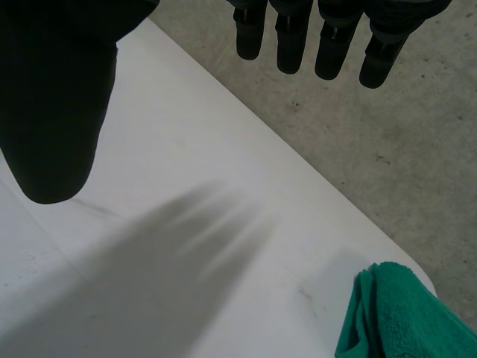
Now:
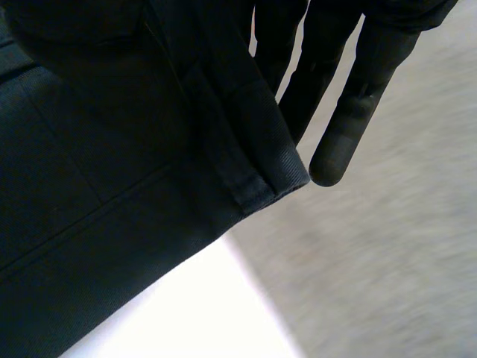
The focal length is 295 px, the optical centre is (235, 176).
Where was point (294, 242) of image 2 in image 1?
[385, 133]
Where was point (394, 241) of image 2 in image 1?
out of view
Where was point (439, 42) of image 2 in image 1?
out of view
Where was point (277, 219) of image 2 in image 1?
[362, 116]
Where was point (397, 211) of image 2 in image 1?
out of view
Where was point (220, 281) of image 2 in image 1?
[320, 185]
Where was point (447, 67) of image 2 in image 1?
out of view
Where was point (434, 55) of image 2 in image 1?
out of view
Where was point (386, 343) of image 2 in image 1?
out of view
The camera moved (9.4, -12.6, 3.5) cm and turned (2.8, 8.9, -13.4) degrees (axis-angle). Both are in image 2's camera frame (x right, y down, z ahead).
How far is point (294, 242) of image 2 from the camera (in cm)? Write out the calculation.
Match in image 1: (385, 133)
Lens distortion: small
With the camera's turn undone = (385, 133) rotated by (-2.8, -8.9, 13.4) degrees = (335, 178)
Shift in y = 178 - 242 = -64 px
Pixels from centre = 178 - 176 = 2 px
Depth = (focal length * move down - pixels from centre * move ahead) / shift = (295 * (-12.6) - 2 * 3.5) / (-64) = (-3717 - 7) / (-64) = -3724 / (-64) = 58.2 cm
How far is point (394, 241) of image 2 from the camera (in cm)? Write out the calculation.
Match in image 1: out of view, so can't triangulate
Depth ~ 52.4 cm
